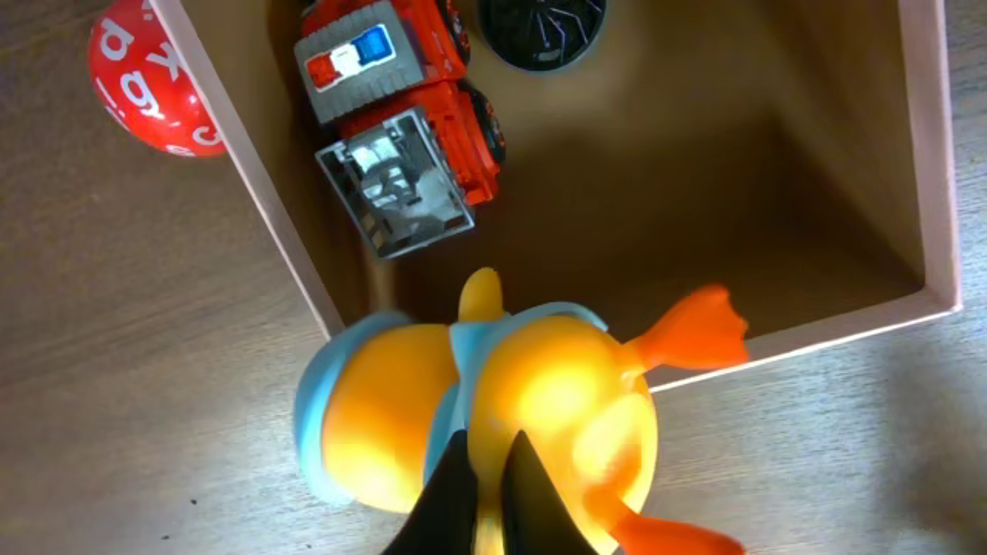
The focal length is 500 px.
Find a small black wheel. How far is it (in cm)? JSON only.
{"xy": [488, 121], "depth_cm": 21.0}
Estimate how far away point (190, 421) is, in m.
0.32
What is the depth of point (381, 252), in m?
0.19
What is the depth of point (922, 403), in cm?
26.1
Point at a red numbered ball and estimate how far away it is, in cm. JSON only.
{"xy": [142, 82], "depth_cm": 18.1}
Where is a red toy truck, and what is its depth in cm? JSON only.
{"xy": [417, 154], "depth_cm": 16.7}
